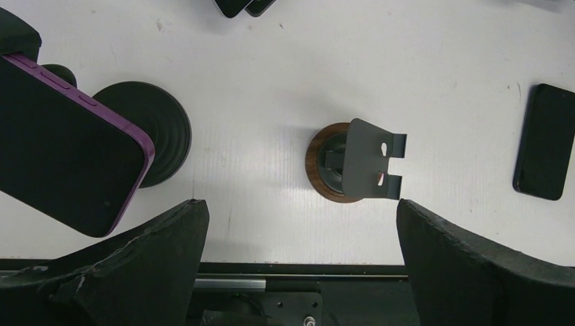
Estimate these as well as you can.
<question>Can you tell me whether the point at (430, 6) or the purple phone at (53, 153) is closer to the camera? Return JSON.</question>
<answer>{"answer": "purple phone at (53, 153)"}</answer>
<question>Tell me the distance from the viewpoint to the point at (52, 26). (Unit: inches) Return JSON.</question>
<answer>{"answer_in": 14}</answer>
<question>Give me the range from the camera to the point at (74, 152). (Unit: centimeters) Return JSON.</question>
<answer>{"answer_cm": 15}</answer>
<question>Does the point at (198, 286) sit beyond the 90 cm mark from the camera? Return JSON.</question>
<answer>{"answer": false}</answer>
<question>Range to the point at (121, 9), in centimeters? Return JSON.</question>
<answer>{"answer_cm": 38}</answer>
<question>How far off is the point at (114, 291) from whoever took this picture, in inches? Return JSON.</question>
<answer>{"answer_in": 3}</answer>
